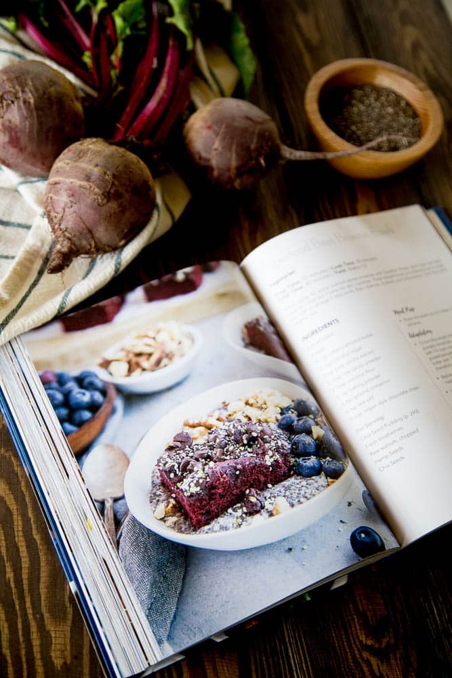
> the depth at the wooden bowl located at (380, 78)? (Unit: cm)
approx. 58.8 centimetres
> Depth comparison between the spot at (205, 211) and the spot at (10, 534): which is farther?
the spot at (205, 211)
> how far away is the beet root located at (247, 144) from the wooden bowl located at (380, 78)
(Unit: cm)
approx. 15.8 centimetres
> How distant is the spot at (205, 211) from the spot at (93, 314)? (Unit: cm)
approx. 13.6 centimetres
